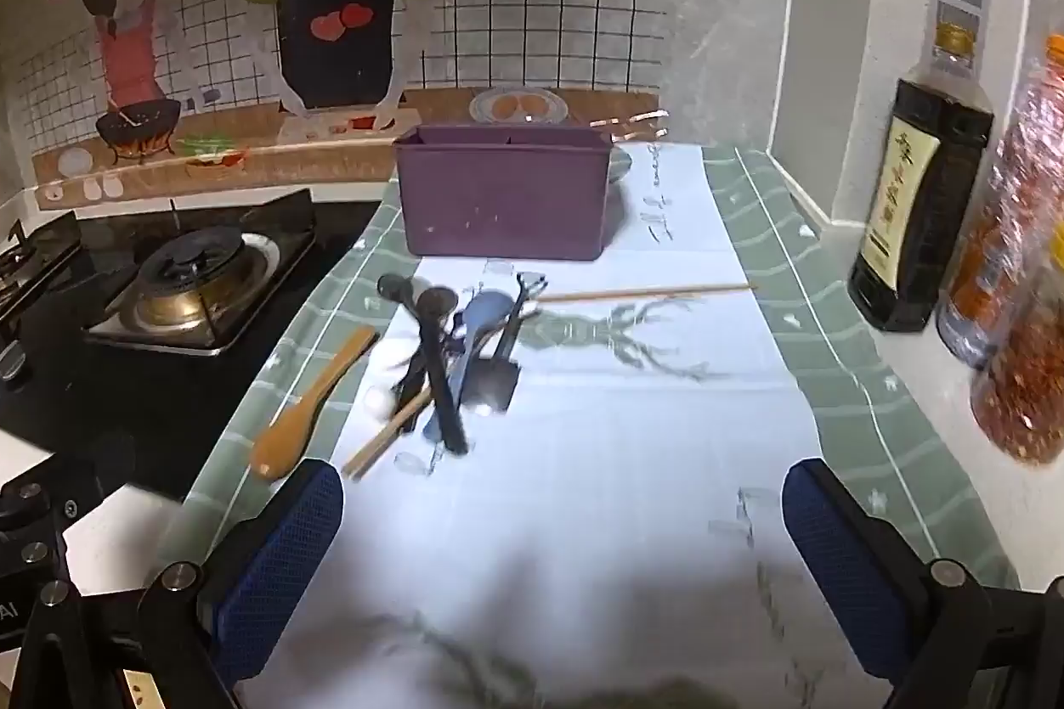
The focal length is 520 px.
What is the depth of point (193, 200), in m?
0.607
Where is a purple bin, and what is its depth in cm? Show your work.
Location: (504, 205)
Edges: (400, 186), (607, 194)
Apparent span = √((607 - 400)² + (194 - 186)²) = 207 px
Actual span ≈ 18.2 cm
Distance from the camera = focal length · actual span / apparent span = 520 · 18.2 / 207 = 45.7 cm
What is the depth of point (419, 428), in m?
0.304
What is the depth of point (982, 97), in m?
0.284
